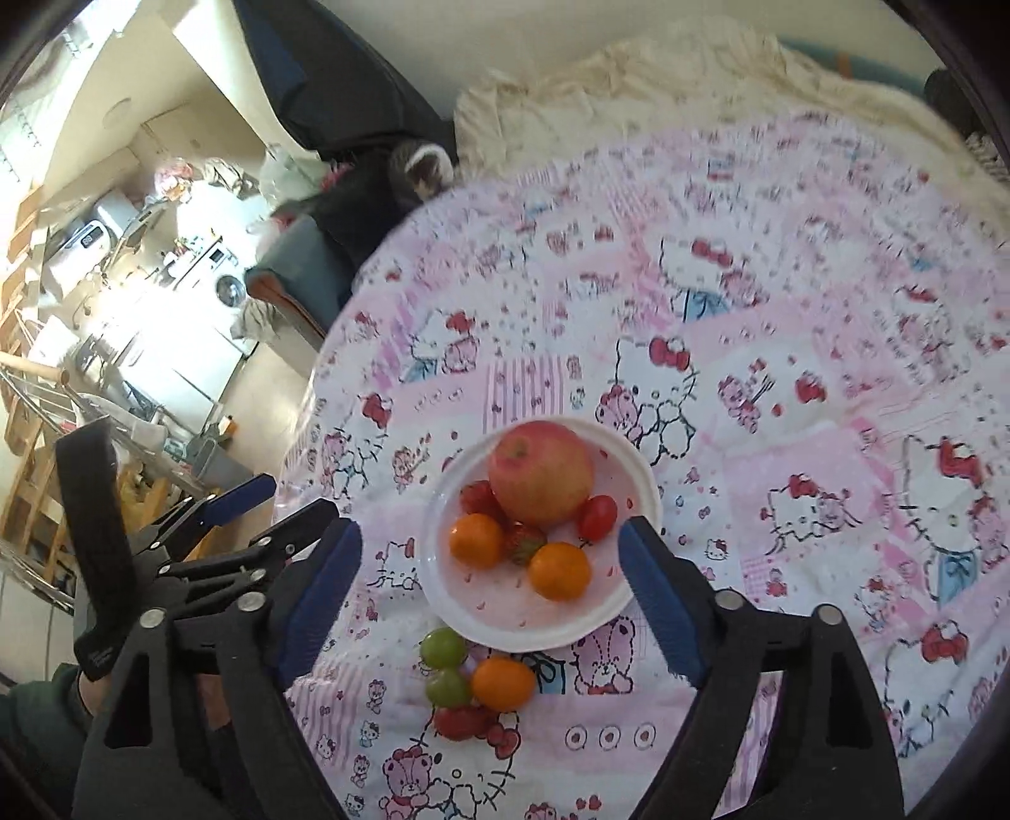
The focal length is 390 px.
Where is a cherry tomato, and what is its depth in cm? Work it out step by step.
Pixel: (597, 518)
Endpoints: (585, 540), (608, 495)
Size in pixels = √((608 - 585)² + (540 - 495)²) = 51 px
Actual size ≈ 3.7 cm
Depth = focal length × actual size / size in pixels = 390 × 3.7 / 51 = 28.3 cm
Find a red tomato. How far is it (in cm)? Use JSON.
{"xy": [459, 723], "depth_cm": 20.6}
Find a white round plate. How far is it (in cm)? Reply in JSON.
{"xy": [505, 622], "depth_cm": 25.9}
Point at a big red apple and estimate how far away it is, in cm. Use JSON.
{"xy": [541, 472], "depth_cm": 26.3}
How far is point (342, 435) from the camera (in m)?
0.447
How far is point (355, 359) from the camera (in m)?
0.504
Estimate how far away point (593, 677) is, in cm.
21.3
